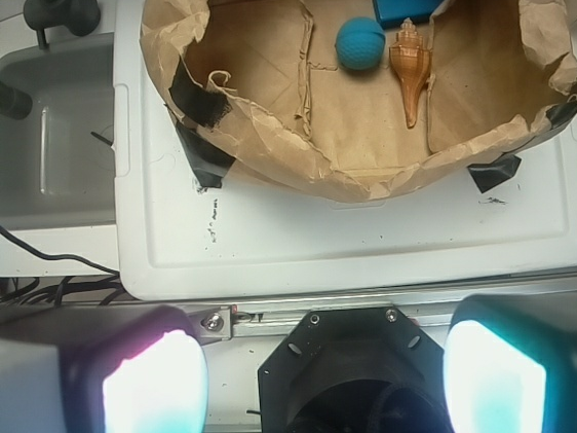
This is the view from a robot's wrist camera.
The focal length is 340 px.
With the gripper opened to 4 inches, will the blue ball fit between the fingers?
yes
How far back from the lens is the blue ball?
~10.2 inches
